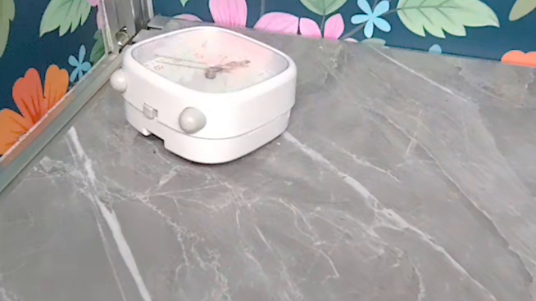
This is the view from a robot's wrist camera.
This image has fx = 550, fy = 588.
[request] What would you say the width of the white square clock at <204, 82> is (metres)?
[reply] 0.101 metres
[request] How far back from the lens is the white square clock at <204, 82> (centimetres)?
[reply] 31.7 centimetres
